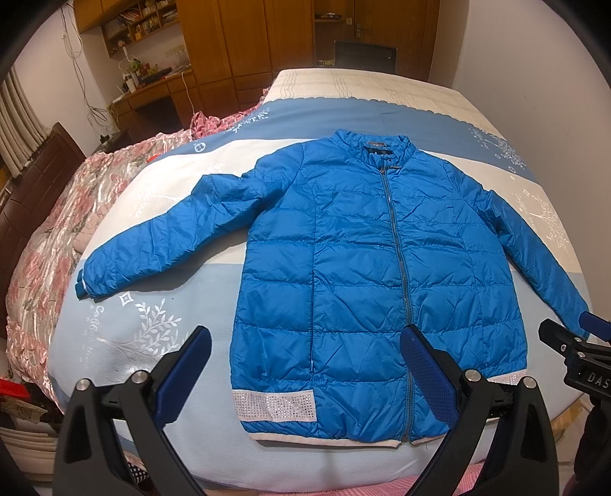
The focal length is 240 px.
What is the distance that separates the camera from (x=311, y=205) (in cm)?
38.9

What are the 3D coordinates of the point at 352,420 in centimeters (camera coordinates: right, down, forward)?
(5.5, 18.7, 22.0)

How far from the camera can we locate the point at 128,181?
1046 mm

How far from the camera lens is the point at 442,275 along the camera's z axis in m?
0.303

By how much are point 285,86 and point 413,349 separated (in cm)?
100.0

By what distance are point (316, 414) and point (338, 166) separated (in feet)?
1.416

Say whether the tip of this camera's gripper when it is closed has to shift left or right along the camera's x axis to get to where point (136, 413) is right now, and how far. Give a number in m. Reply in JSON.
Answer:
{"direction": "left", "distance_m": 0.049}

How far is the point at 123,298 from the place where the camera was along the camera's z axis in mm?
333

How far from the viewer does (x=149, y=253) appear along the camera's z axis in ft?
1.196

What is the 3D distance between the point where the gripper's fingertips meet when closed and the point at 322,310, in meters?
0.170

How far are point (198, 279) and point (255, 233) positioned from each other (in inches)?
4.94

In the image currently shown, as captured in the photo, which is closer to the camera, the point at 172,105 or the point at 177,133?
the point at 177,133

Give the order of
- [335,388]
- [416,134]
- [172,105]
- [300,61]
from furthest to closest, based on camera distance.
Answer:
[172,105] > [300,61] > [416,134] > [335,388]

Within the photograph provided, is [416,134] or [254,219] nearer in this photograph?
[254,219]

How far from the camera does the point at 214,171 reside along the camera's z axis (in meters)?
0.486

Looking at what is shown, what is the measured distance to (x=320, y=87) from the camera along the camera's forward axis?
73.2 cm

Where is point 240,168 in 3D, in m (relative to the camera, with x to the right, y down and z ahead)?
(-0.144, -0.201, 0.481)

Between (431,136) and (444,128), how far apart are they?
12.2 centimetres

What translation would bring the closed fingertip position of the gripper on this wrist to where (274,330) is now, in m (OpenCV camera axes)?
(-0.038, 0.056, 0.156)

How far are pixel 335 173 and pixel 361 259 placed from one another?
7.94 inches

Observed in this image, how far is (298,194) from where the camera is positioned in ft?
1.308

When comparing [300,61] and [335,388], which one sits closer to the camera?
[335,388]

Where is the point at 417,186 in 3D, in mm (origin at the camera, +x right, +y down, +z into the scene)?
(228, -146, 417)

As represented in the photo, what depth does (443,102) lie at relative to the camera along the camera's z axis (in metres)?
0.723

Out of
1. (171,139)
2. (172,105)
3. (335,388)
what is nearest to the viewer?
(335,388)

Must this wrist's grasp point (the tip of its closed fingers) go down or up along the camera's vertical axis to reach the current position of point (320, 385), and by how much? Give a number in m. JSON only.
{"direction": "down", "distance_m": 0.115}

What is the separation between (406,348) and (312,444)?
0.758 ft
